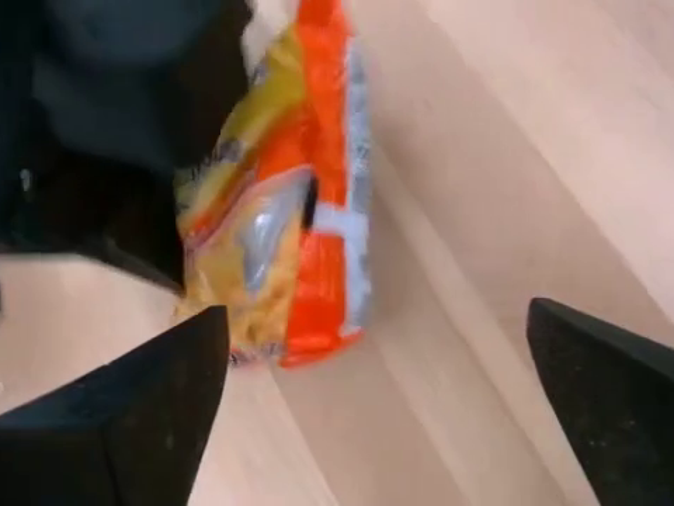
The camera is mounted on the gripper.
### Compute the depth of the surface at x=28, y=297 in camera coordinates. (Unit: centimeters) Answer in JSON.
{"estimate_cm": 27.2}

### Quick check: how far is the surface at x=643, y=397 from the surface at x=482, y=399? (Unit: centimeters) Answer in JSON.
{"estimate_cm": 10.7}

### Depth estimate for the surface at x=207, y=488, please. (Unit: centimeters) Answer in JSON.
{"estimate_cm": 21.4}

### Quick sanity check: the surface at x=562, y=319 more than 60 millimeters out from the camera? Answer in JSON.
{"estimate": true}

